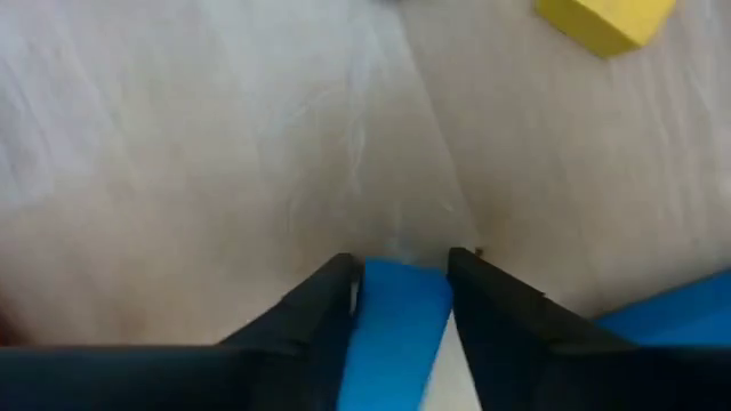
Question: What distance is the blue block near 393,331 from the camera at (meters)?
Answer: It's 0.090 m away.

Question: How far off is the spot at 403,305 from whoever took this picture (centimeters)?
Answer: I'd say 9.0 cm.

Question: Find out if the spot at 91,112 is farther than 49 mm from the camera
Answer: yes

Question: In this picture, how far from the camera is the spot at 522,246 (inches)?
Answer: It's about 4.0 in away.

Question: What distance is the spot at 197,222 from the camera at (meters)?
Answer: That's 0.103 m.

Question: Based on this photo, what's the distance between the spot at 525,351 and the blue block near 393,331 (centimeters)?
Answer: About 3.3 cm.

